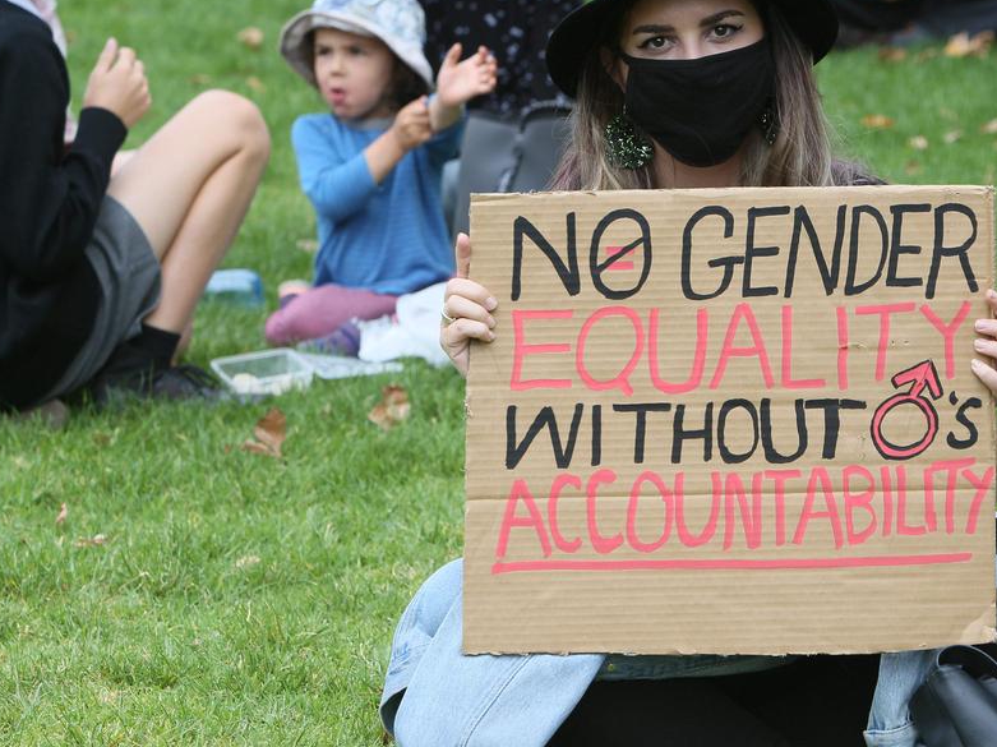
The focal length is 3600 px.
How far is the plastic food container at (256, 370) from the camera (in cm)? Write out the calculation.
Opposite edges: (221, 382), (311, 365)
Real size: about 26.4 cm
Size in the image = sqrt((311 - 221)^2 + (382 - 365)^2) = 92 px
Depth = focal length * real size / size in the image = 3600 * 26.4 / 92 = 1033.0 cm
